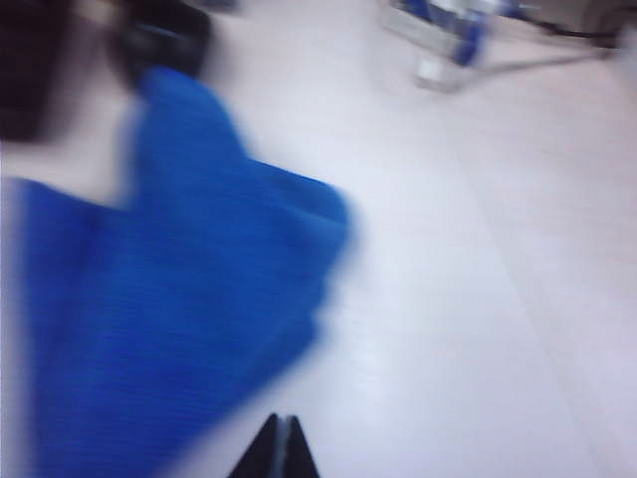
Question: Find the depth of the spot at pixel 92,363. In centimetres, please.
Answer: ~15.2 centimetres

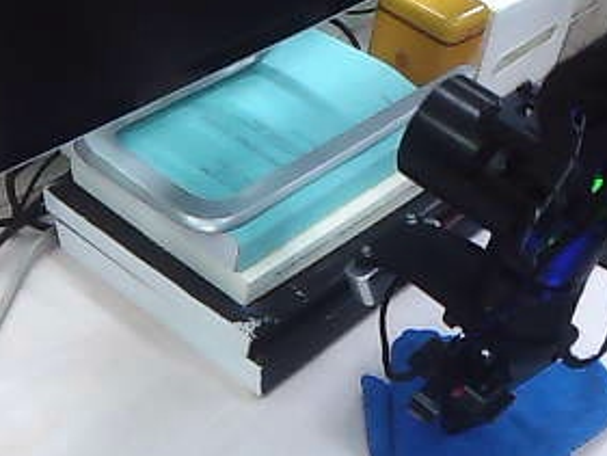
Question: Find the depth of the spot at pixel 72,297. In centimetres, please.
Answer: ~71.4 centimetres

